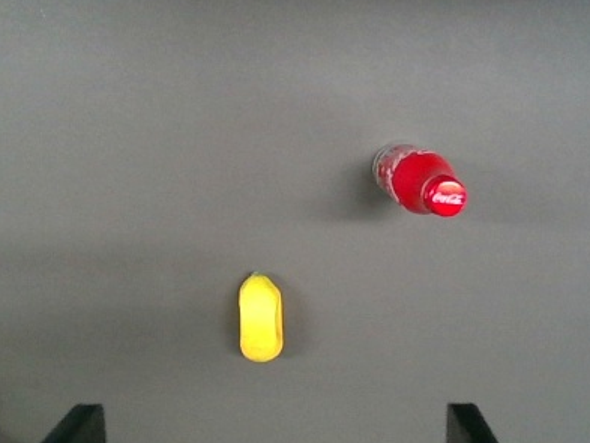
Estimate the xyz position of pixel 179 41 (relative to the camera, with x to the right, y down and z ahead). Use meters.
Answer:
(-0.110, -0.171, 0.565)

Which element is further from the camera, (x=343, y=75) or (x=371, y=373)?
(x=371, y=373)

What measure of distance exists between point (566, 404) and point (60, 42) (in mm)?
651

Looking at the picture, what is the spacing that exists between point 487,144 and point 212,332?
1.124ft

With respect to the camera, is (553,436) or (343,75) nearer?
(343,75)

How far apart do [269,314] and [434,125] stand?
0.248 meters

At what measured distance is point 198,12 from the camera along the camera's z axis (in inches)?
22.06

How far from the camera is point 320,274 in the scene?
2.029 feet

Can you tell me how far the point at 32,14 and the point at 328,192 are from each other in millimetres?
324

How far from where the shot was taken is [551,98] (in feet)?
1.923

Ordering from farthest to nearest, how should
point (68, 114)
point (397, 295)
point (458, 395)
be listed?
point (458, 395)
point (397, 295)
point (68, 114)

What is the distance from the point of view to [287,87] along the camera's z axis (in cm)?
57.7

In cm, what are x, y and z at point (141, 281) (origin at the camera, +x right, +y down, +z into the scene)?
(-15.7, 6.1, 61.4)

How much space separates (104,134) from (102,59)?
7.1cm

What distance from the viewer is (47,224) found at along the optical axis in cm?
59.8

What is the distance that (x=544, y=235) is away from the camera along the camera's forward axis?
61.6 centimetres

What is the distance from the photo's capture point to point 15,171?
1.923 ft

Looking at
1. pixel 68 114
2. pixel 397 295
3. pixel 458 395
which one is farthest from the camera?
pixel 458 395

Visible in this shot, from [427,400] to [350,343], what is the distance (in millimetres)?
113

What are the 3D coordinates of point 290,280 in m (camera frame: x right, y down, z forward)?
(-0.005, 0.060, 0.619)

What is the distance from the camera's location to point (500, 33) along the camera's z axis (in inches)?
22.57

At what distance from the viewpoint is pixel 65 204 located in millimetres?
594

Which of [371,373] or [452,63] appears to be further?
[371,373]
